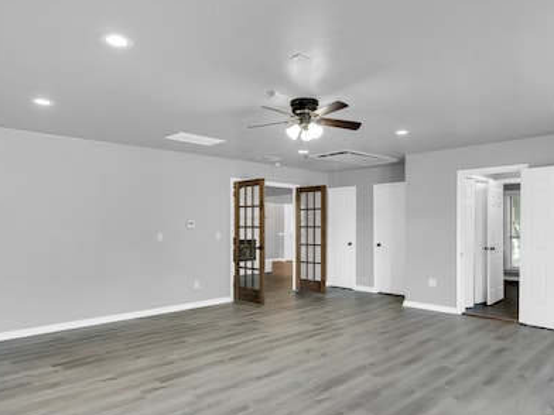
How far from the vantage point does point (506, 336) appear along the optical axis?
467 centimetres

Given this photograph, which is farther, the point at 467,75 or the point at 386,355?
the point at 386,355

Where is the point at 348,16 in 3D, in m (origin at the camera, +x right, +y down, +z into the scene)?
(0.43, -1.10, 2.38)

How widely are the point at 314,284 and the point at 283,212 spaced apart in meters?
5.50

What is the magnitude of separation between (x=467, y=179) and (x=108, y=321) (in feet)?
19.1

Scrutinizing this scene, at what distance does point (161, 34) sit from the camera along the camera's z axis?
2.70 meters

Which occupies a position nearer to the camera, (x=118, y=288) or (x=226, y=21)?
(x=226, y=21)

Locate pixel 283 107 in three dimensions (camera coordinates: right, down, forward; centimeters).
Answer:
(9, -99, 414)

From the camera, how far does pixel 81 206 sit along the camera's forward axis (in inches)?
228

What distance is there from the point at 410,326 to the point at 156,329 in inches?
136

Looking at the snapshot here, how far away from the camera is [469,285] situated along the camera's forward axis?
6188mm

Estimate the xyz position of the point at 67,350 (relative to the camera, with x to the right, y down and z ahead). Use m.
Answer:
(-2.34, 1.63, 4.61)

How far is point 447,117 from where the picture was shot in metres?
4.44

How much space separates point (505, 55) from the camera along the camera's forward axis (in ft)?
9.29

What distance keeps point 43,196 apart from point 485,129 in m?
5.74

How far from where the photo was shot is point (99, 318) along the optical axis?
584 centimetres

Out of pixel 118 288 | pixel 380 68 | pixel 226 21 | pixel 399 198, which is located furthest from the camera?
pixel 399 198

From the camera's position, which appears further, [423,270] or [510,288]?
[510,288]

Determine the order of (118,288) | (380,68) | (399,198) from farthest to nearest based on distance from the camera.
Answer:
(399,198)
(118,288)
(380,68)

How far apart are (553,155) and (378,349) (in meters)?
3.52

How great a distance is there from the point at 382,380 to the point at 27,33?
146 inches

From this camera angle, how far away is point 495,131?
198 inches

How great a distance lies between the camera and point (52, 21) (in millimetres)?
2596
